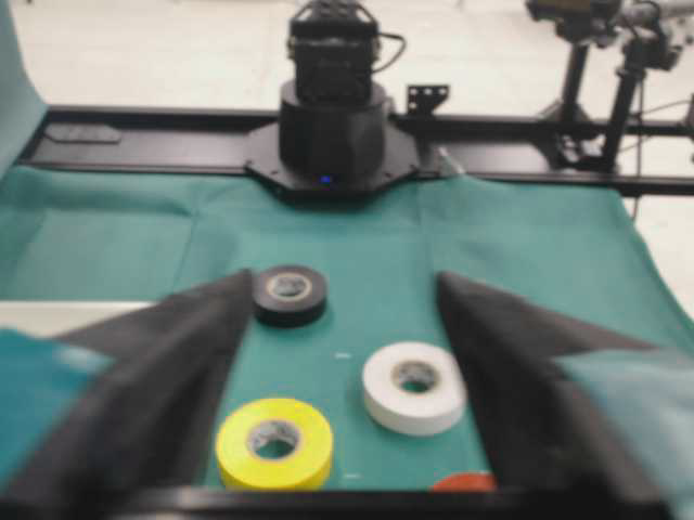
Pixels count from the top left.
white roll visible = true
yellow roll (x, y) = 273,442
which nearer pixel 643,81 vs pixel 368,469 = pixel 368,469
